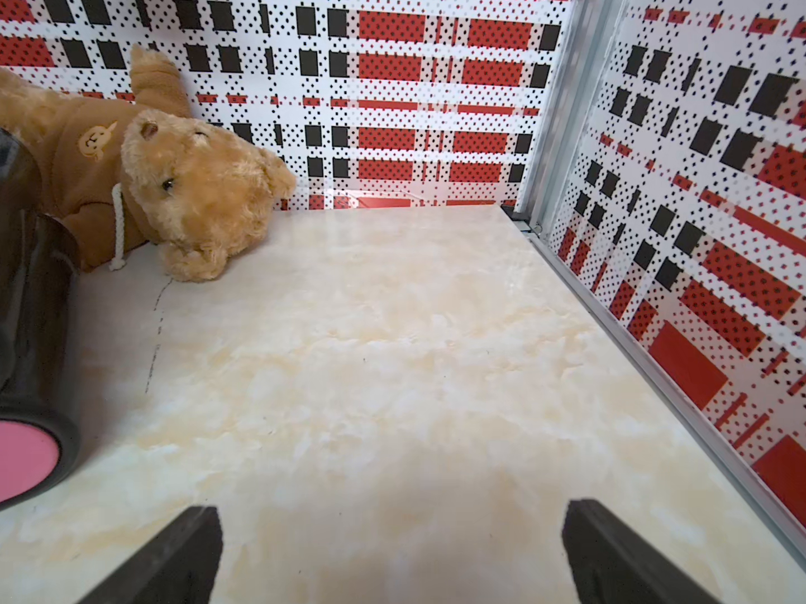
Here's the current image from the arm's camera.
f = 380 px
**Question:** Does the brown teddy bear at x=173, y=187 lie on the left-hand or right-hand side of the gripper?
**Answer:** With respect to the fingers, the brown teddy bear at x=173, y=187 is located on the left.

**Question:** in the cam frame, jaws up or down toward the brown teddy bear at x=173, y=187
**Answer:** As shown by the wrist cam, the gripper reaches the brown teddy bear at x=173, y=187 in aim by moving up.

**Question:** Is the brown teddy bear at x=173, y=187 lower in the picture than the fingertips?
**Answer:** No.

